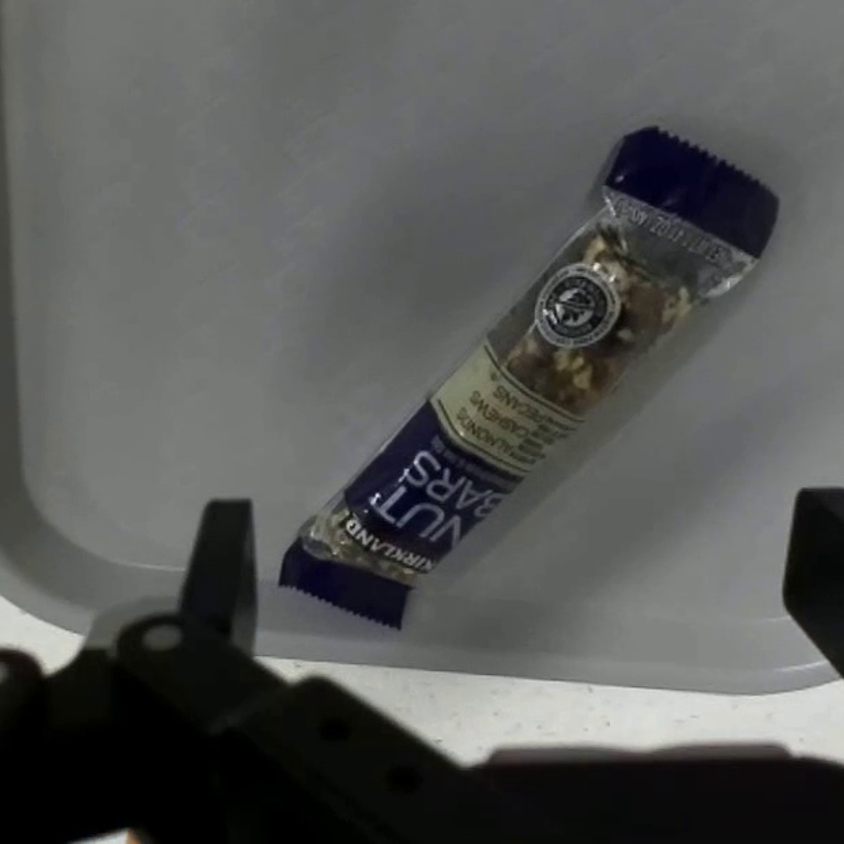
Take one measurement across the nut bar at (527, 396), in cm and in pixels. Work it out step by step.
Real size: about 16.0 cm
Edge pixels: (351, 610), (722, 162)
Size in the image = sqrt((722 - 351)^2 + (610 - 162)^2) = 582 px
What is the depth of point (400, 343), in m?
0.260
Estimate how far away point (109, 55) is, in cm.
21.3
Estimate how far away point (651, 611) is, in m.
0.326
